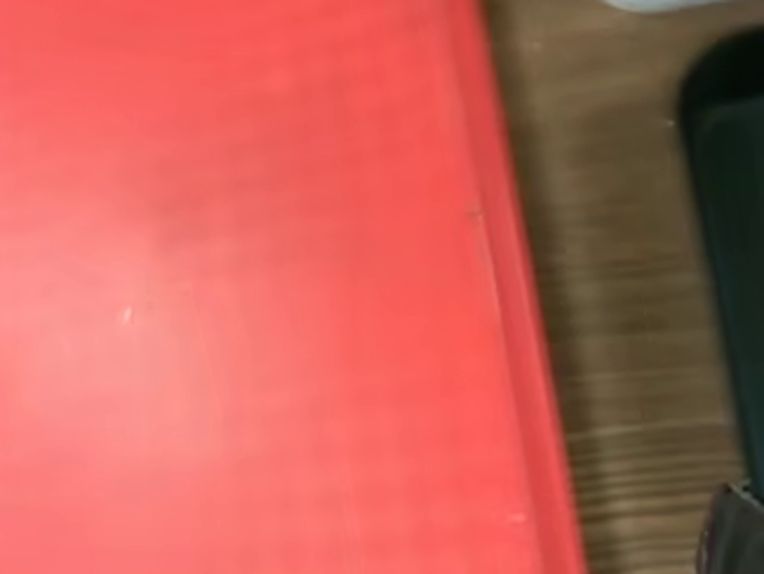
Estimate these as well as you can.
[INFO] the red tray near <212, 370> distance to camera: 12.6 inches
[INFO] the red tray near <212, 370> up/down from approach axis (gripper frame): 4.4 inches down
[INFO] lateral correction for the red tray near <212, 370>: Left
